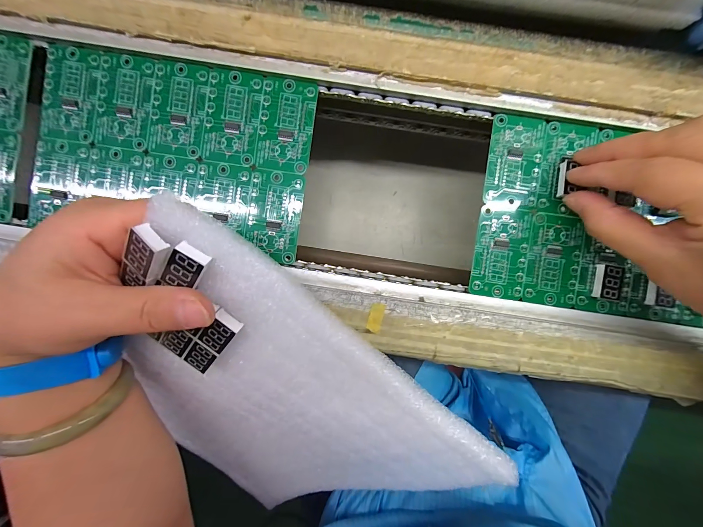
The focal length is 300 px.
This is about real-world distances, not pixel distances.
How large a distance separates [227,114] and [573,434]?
50.7cm

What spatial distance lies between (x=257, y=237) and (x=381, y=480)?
18.5cm

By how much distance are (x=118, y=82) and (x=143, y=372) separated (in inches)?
8.47

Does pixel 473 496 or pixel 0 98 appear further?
pixel 473 496

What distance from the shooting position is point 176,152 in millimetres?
199

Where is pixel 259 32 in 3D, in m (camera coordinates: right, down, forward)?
(-0.059, -0.148, 0.189)

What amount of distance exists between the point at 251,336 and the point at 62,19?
236mm

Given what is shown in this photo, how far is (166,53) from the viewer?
193 millimetres

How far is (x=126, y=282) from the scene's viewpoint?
13.9cm

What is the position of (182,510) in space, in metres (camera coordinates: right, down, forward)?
(-0.140, 0.205, 0.245)

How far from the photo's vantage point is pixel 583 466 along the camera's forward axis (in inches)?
14.18

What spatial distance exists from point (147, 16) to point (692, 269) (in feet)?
1.112

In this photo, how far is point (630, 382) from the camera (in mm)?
194

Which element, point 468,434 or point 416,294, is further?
point 416,294

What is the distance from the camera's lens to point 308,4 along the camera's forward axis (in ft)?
0.615

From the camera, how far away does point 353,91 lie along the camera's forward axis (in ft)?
0.664

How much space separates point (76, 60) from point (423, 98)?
9.19 inches

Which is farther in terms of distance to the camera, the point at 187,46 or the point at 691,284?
the point at 187,46

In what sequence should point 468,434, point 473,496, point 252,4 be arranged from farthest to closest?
point 473,496 → point 252,4 → point 468,434

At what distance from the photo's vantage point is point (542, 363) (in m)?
0.193

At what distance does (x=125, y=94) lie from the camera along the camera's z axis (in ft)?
0.646

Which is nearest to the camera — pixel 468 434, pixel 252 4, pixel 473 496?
pixel 468 434

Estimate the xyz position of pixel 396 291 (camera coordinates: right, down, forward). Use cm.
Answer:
(3.0, 1.9, 19.6)
